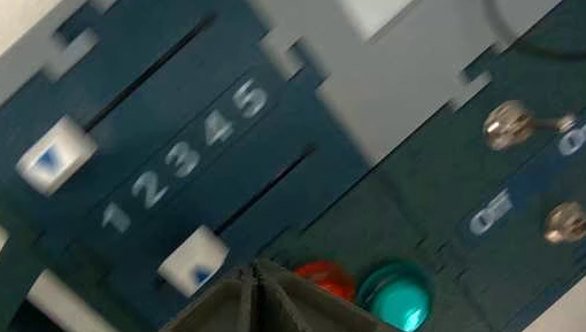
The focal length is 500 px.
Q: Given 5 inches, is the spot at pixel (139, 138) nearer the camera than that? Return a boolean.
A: False
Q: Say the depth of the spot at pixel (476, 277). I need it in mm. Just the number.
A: 214
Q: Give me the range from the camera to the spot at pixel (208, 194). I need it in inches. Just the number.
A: 6.6
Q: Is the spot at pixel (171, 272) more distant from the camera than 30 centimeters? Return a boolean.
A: False
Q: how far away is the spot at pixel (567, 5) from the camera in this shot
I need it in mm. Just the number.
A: 201
